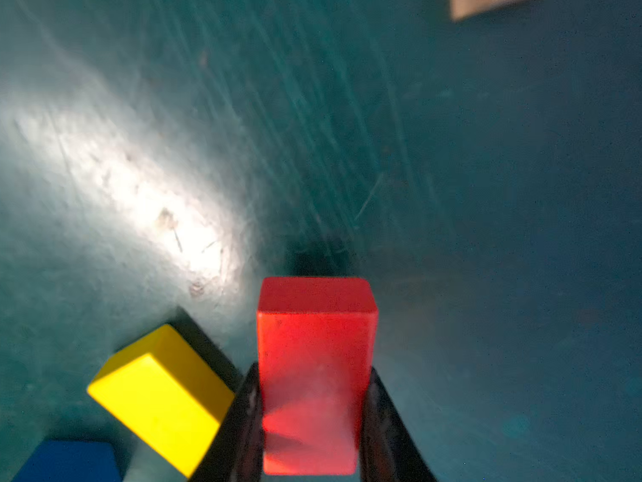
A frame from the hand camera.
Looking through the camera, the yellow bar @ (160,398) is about 3.7 in away.
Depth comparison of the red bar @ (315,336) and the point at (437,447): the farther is the point at (437,447).
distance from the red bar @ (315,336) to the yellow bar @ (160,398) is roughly 2.5 in
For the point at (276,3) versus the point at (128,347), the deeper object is the point at (128,347).
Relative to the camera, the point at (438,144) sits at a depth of 3.2 in.
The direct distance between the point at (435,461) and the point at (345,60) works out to 6.1 in.
